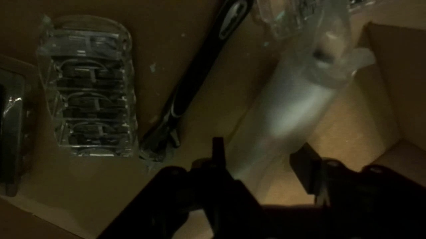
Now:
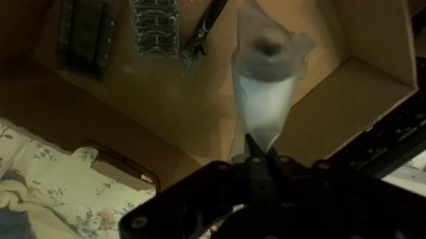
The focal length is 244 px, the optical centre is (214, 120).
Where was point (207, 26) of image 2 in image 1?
[178, 110]
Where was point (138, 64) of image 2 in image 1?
[78, 161]
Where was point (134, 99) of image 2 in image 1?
[76, 207]
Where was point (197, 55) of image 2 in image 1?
[163, 153]
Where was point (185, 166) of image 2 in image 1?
out of view
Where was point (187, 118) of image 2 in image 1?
hidden
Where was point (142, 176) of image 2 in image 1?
out of view
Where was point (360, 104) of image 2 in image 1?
out of view
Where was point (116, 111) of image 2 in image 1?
[50, 225]
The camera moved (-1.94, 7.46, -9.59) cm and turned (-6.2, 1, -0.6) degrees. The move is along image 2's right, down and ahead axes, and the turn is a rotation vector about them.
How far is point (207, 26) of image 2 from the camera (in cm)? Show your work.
Match in image 1: (178, 110)
Lens distortion: small
Corrected for the turn = (178, 110) rotated by (6.2, -1, 0.6) degrees = (173, 83)
Parallax in y = 83 − 26 = 57 px
Pixels from centre = 83 − 120 = -37 px
Depth = (focal length × move down − pixels from centre × move ahead) ÷ parallax = (244 × 7.46 − (-37) × (-9.59)) ÷ 57 = (1820.24 − 354.83) ÷ 57 = 1465.41 ÷ 57 = 25.7 cm
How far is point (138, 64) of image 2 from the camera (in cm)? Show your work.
Match in image 1: (78, 161)
Lens distortion: small
Corrected for the turn = (78, 161) rotated by (6.2, -1, 0.6) degrees = (74, 133)
Parallax in y = 133 − 64 = 69 px
Pixels from centre = 133 − 120 = 13 px
Depth = (focal length × move down − pixels from centre × move ahead) ÷ parallax = (244 × 7.46 − 13 × (-9.59)) ÷ 69 = (1820.24 − (-124.67)) ÷ 69 = 1944.91 ÷ 69 = 28.2 cm
